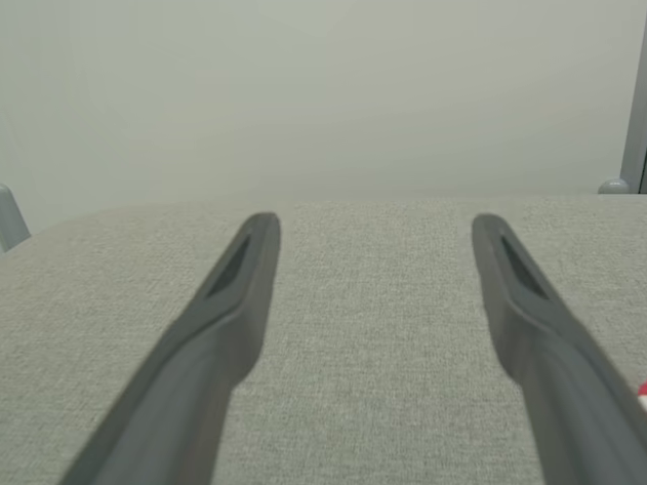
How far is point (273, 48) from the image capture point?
678mm

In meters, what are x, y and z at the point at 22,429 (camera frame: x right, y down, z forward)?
(-0.144, 0.089, 0.267)

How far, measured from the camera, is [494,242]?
9.2cm

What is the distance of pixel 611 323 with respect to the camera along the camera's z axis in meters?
0.252

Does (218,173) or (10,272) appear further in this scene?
(218,173)

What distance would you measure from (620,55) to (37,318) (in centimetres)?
66.5

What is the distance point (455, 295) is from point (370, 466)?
0.385ft

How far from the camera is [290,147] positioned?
29.68 inches

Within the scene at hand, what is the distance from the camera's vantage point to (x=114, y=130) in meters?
0.815

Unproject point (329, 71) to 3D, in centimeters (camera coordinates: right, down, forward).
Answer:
(0.9, -23.8, 67.7)

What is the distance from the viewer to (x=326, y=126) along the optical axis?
0.723 m

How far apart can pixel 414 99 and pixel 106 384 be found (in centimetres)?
52.6

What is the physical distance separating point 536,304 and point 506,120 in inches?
25.12

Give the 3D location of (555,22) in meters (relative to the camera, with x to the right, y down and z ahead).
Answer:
(0.289, -0.276, 0.570)

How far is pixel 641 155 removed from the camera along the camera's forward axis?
64.0 centimetres

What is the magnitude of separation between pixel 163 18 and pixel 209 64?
8.4 cm

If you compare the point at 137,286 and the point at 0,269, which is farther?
the point at 0,269

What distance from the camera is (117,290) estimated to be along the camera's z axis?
0.364 metres

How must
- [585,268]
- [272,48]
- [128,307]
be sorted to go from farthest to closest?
[272,48] > [128,307] > [585,268]

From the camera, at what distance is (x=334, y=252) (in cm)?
36.1

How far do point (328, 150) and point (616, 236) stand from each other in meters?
0.479

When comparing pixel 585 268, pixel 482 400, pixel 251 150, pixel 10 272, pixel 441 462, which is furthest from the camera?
pixel 251 150

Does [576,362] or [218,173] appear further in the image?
[218,173]
